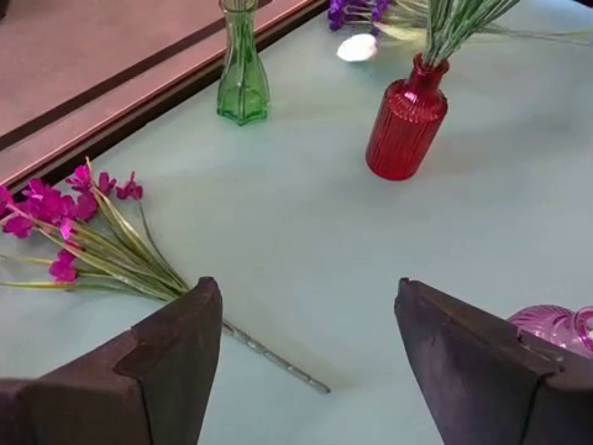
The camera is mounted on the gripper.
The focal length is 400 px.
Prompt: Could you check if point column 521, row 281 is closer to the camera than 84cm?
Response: Yes.

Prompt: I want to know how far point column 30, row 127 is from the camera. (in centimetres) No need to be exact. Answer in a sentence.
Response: It's about 157cm away.

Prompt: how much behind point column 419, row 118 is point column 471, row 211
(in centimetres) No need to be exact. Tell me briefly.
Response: Looks like 6cm.

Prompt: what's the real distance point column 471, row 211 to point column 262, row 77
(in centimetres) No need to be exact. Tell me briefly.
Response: Around 26cm.

